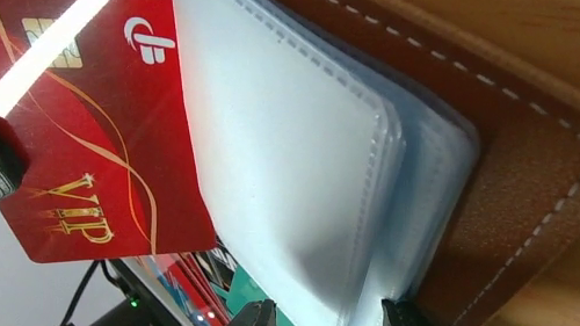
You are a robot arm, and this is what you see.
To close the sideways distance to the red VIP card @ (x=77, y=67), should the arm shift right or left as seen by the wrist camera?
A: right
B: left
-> B
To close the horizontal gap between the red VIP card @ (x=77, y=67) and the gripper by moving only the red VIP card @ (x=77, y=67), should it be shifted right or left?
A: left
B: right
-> B
